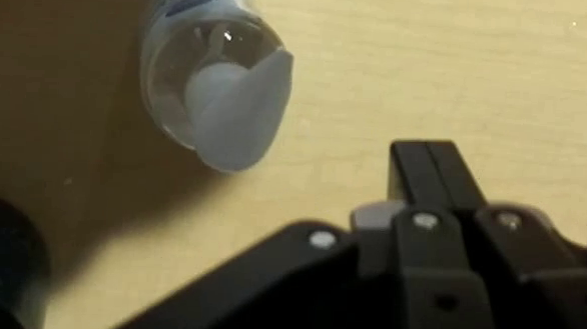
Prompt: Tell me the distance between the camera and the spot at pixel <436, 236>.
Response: 12.5cm

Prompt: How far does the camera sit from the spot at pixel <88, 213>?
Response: 39.4cm

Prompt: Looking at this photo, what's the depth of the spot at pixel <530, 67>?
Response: 41.8cm

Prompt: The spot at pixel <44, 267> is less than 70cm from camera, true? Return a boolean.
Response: true

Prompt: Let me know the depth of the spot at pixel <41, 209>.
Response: 38.8cm

